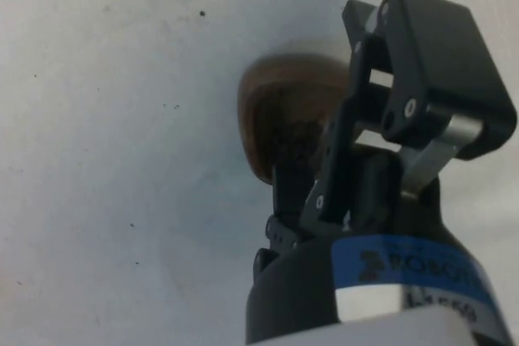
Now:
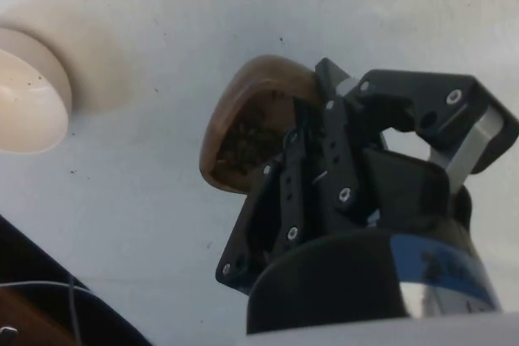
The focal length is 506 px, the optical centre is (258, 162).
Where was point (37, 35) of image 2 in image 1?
out of view
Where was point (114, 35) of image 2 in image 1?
out of view
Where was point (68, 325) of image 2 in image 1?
out of view
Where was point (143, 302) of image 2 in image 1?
out of view
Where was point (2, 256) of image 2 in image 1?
out of view
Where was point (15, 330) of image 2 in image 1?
out of view
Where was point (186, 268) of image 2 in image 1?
out of view
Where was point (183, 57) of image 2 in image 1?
[35, 254]
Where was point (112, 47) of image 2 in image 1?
out of view
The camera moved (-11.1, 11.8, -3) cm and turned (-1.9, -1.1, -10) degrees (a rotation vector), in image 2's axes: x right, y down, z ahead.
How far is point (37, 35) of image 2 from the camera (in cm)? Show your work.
In image 1: out of view, so can't triangulate
Estimated depth ≈ 43.4 cm
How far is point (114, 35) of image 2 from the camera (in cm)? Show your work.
In image 1: out of view, so can't triangulate
Estimated depth ≈ 42.7 cm
